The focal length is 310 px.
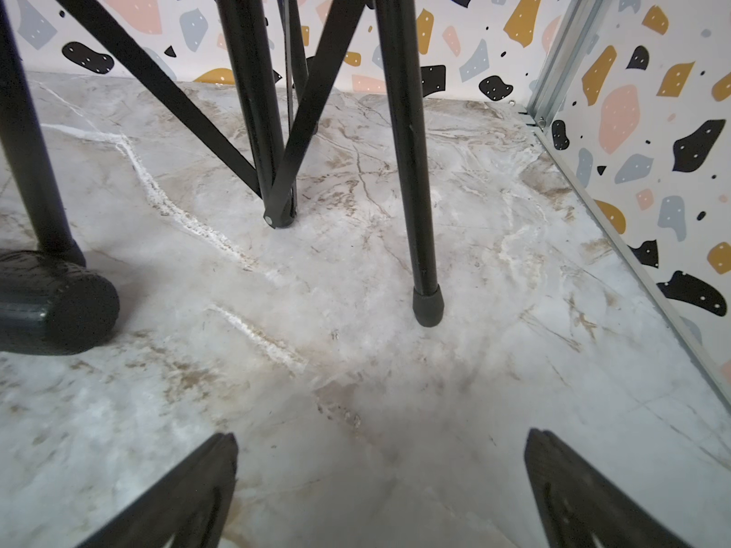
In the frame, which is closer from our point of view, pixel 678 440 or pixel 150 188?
pixel 678 440

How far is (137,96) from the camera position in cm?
32.4

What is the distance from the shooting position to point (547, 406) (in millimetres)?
163

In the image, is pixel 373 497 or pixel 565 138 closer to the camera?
pixel 373 497

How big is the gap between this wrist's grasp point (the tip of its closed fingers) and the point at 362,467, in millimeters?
59

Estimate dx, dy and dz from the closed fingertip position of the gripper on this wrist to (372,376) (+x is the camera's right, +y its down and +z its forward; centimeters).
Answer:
(-0.2, 0.2, 7.3)

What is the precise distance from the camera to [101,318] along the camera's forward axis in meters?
0.16

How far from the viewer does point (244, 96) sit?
0.524 ft

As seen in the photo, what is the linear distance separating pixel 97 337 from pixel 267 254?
0.10 m

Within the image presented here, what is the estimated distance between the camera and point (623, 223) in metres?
0.31

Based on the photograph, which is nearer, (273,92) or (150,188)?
(273,92)

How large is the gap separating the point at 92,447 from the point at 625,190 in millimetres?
454

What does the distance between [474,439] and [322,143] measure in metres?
0.26

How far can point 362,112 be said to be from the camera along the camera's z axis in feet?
1.10

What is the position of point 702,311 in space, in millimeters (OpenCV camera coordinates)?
(283, 30, 240)

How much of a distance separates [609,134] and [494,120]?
0.408 feet

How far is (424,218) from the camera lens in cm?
14.3

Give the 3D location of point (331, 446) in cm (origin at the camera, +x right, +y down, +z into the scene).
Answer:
(-1.6, 7.7, 14.8)

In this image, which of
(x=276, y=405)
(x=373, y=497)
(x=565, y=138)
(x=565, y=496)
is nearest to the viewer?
(x=565, y=496)

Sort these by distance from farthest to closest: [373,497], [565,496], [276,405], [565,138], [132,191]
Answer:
1. [565,138]
2. [132,191]
3. [276,405]
4. [373,497]
5. [565,496]

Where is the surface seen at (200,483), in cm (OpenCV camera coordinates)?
(-4.1, 4.9, 8.0)

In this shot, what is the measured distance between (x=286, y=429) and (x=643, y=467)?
0.590ft

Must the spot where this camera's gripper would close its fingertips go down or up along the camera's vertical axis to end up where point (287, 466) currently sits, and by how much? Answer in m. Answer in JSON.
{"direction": "down", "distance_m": 0.032}

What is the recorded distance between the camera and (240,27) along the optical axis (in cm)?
13.8

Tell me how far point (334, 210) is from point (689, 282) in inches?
12.21

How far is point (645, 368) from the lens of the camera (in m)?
0.18

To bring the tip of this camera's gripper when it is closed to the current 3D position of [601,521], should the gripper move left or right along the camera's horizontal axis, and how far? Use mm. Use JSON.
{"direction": "right", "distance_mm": 44}
